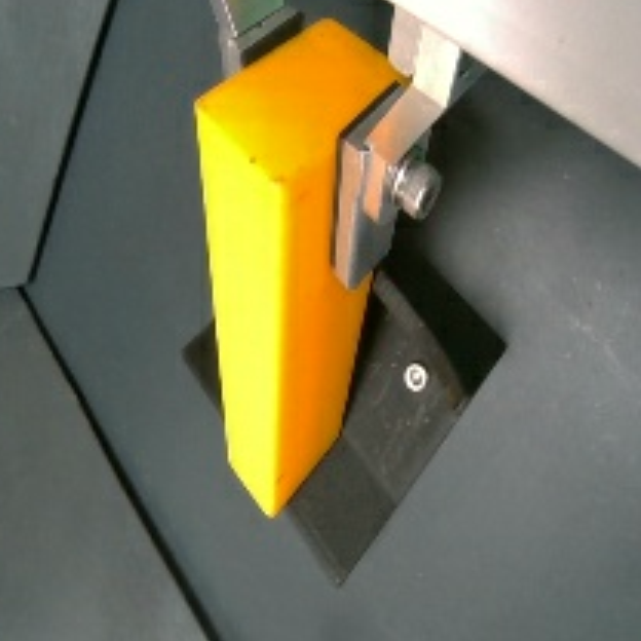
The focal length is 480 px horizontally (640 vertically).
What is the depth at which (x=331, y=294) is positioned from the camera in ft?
0.494

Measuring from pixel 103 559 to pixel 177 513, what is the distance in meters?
0.055

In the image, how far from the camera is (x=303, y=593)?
0.910 ft

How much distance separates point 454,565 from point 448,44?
0.634 feet

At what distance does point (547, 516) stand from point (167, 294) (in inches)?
9.11

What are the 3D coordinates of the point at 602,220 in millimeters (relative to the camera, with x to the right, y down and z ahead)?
(109, -29, 192)

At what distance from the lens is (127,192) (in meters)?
0.318

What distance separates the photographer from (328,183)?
11.6cm

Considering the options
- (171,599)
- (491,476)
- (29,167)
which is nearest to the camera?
(491,476)

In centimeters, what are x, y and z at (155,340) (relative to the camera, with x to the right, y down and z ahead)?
(-11.1, 1.0, 31.8)

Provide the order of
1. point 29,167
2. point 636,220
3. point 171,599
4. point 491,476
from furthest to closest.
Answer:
point 29,167, point 171,599, point 491,476, point 636,220

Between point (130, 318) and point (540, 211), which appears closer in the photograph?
point (540, 211)

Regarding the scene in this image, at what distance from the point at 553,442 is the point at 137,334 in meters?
0.256

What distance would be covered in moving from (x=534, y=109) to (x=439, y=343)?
0.093 meters

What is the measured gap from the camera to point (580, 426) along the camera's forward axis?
203mm

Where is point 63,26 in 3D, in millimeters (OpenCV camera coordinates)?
(-171, -147, 302)

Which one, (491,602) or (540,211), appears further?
(491,602)

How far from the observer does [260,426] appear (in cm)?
18.0

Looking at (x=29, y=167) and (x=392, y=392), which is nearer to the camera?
(x=392, y=392)

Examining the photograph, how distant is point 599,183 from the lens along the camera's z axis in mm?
191

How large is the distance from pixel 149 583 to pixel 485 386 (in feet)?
0.775

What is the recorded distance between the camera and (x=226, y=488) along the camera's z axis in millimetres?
299

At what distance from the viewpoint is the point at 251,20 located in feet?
0.414
